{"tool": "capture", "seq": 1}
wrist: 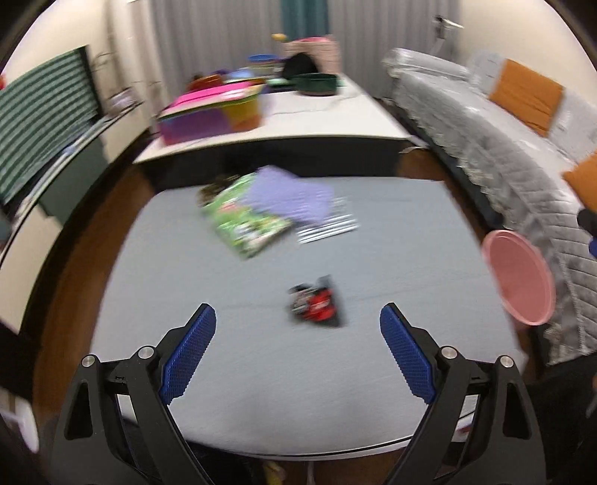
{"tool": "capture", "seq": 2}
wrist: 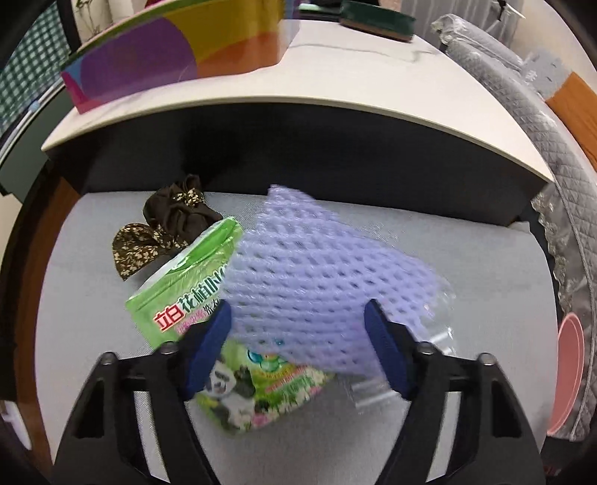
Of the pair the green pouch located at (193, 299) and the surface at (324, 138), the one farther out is the surface at (324, 138).
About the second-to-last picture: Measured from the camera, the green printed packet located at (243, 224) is 361 mm away.
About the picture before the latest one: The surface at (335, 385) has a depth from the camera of 223 mm.
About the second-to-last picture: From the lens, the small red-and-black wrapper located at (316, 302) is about 268 mm away.
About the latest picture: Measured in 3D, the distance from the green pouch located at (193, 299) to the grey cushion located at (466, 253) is 232 mm.
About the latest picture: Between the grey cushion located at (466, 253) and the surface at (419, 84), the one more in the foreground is the surface at (419, 84).
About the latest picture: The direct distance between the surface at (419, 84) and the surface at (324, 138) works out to 115 mm.
